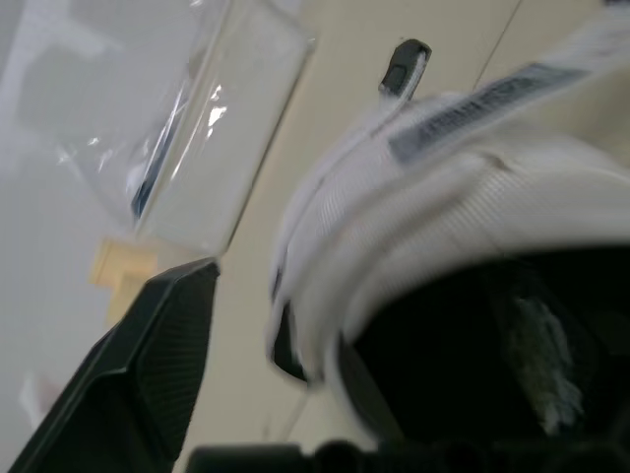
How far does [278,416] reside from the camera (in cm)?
19.4

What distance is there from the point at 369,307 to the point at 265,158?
26.9cm

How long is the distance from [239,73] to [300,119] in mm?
59

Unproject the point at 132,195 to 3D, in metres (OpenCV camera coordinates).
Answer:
(-0.160, -0.036, 0.333)

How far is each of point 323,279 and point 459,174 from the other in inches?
1.38

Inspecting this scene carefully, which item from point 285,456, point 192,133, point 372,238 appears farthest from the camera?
point 192,133

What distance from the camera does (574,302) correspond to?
66mm

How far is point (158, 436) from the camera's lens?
0.065 meters

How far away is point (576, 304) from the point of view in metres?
0.066

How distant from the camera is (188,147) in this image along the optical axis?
299 millimetres

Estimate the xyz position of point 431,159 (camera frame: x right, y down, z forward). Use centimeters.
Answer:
(2.3, -1.6, 7.7)

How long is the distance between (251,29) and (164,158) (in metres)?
0.121

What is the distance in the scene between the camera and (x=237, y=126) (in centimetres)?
31.1

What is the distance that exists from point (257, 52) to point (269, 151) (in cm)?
7.8

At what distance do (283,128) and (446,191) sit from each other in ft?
0.908

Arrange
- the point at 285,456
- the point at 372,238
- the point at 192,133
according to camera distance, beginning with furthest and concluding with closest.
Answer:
1. the point at 192,133
2. the point at 372,238
3. the point at 285,456

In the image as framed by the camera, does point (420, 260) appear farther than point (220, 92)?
No

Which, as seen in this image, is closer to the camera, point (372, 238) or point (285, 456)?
point (285, 456)

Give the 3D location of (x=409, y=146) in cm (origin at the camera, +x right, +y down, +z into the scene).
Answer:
(2.0, -1.9, 8.1)

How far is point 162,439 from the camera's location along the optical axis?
0.066 meters

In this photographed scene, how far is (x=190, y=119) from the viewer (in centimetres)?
29.5

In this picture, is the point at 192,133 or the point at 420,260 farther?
the point at 192,133

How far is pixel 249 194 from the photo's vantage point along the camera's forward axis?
0.335 metres
